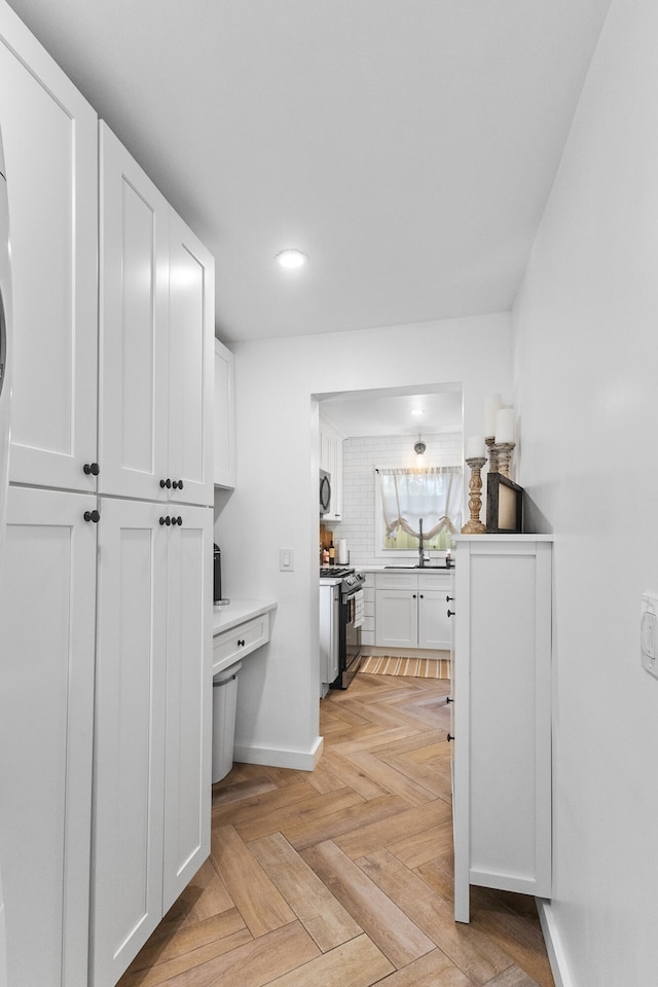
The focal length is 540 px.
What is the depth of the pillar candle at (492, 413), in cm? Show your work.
Edge pixels: (493, 394), (491, 437)
Actual span ~ 18.9 cm
Span in pixels = sqrt((493 - 491)**2 + (437 - 394)**2) = 43 px
Depth = focal length * actual span / span in pixels = 540 * 18.9 / 43 = 237.3 cm
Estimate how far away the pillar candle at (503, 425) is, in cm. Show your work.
Edge pixels: (505, 407), (505, 443)
Actual span ~ 15.2 cm
Span in pixels = 443 - 407 = 36 px
Depth = focal length * actual span / span in pixels = 540 * 15.2 / 36 = 228.0 cm
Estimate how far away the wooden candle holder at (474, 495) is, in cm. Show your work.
Edge pixels: (475, 457), (473, 534)
Actual span ~ 30.6 cm
Span in pixels = sqrt((475 - 473)**2 + (534 - 457)**2) = 77 px
Depth = focal length * actual span / span in pixels = 540 * 30.6 / 77 = 214.6 cm
